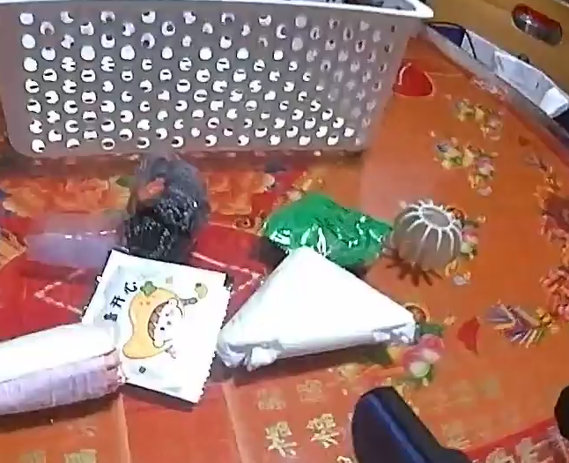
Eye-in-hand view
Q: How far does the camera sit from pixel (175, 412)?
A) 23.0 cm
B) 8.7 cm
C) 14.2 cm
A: A) 23.0 cm
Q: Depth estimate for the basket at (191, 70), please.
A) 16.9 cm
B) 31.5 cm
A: B) 31.5 cm
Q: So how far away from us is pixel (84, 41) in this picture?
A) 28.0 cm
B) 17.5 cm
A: A) 28.0 cm
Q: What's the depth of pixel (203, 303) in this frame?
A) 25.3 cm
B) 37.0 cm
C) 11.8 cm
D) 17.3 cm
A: A) 25.3 cm
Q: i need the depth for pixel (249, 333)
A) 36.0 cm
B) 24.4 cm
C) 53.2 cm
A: B) 24.4 cm
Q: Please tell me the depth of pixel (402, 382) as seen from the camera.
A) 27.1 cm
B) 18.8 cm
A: A) 27.1 cm
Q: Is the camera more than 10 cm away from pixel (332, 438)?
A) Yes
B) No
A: A) Yes
